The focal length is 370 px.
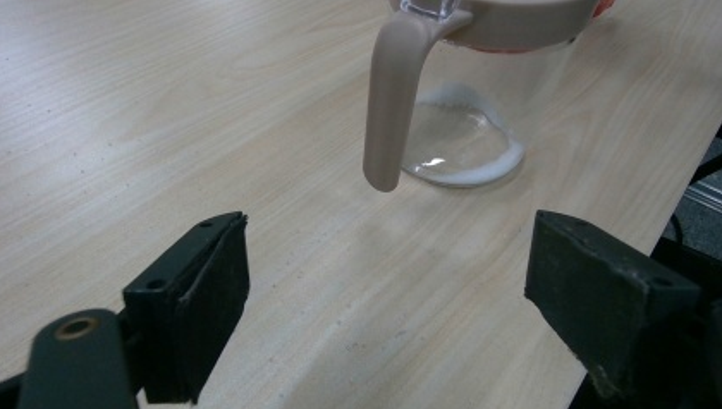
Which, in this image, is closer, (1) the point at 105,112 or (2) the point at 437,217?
(2) the point at 437,217

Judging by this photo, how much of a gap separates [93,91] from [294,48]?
13.5cm

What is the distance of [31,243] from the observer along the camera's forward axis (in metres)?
0.16

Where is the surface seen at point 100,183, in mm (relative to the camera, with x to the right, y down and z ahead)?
(-132, -11, 188)

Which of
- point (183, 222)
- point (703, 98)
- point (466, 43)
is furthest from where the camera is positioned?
point (703, 98)

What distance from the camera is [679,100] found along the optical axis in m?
0.25

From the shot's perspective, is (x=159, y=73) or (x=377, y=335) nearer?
(x=377, y=335)

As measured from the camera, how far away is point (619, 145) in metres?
0.22

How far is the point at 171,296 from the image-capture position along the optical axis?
64 mm

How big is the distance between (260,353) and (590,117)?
0.23m

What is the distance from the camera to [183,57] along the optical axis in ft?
0.86

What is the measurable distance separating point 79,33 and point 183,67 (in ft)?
0.33

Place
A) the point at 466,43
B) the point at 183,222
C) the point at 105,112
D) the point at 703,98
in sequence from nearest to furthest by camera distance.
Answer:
the point at 466,43 → the point at 183,222 → the point at 105,112 → the point at 703,98

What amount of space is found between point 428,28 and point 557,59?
6.7 centimetres

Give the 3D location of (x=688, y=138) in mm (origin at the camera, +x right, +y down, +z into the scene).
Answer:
(197, -40, 224)

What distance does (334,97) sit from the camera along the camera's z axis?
239 mm

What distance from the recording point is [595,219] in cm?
18.3

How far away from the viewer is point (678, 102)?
0.25 meters

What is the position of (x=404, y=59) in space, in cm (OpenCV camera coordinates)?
(1.4, -4.6, 11.7)

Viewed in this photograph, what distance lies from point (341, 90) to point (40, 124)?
0.18 metres

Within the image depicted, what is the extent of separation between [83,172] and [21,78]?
0.11m

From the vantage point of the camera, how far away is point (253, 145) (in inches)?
8.21
